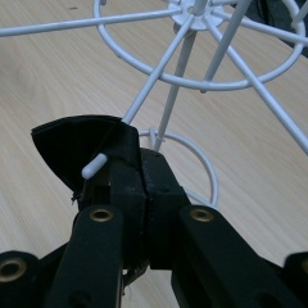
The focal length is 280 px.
Do you think the surface at (202, 142) or the surface at (266, 280) is closer to the camera? Answer: The surface at (266, 280).
How far does the surface at (12, 18) lie from the point of view of this shot? (Unit: metres) Answer: About 0.415 m.
How far away from the viewer does the surface at (112, 149) sit? (Unit: metres) Answer: About 0.108 m.
Check which of the surface at (172, 94) and the surface at (81, 53) is farther from the camera. Answer: The surface at (81, 53).
camera to the surface at (207, 219) distance pls
(Unit: metres) Answer: About 0.074 m.
Estimate how far the surface at (172, 94) lies from the surface at (12, 18) in the physical scene. (Unit: metres) Answer: About 0.374 m.
Now find how far the surface at (207, 219) is from the surface at (202, 142). (Unit: metres) Answer: About 0.282 m.
